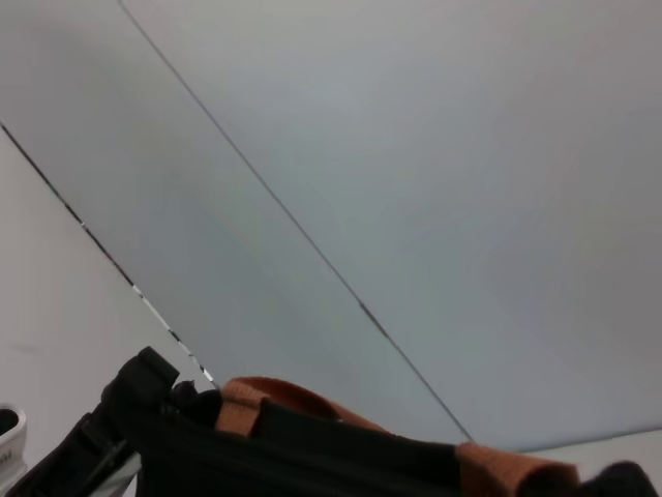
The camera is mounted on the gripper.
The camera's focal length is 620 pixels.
Q1. quick q: the surface at (409, 25) under 300 millimetres from the cam? Write 1 for yes and 0 for no.
A1. 0

Q2. Distance from camera to the surface at (159, 195) minus distance to the surface at (510, 38): what is it? Reply in plain English.
A2. Behind the surface at (510, 38), at a greater camera distance, sits the surface at (159, 195), by 383 millimetres.

Q3. What's the depth of the surface at (226, 104) in this frame? Reply in plain English.
A3. The estimated depth of the surface at (226, 104) from the camera is 646 millimetres.

Q4. depth from camera for the surface at (92, 123)
Reply in plain English.
A4. The distance between the lens and the surface at (92, 123) is 819 millimetres.

